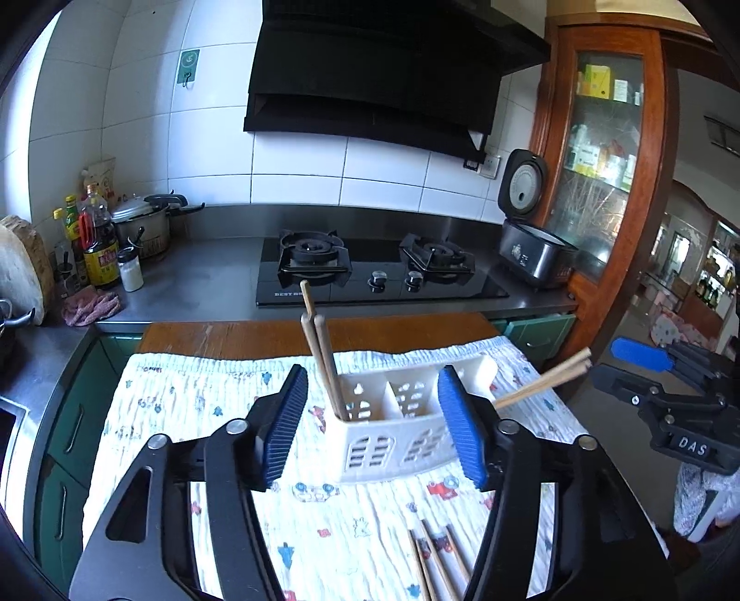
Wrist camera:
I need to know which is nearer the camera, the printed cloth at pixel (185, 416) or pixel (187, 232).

The printed cloth at pixel (185, 416).

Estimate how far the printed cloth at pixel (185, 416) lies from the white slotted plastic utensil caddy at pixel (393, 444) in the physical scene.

Around 29.7 cm.

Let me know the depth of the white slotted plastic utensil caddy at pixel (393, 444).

Around 25.3 cm.

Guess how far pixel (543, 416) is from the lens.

Around 41.1 cm.

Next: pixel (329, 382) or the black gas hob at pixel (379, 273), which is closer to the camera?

Pixel (329, 382).

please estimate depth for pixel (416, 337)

Around 57.6 cm.

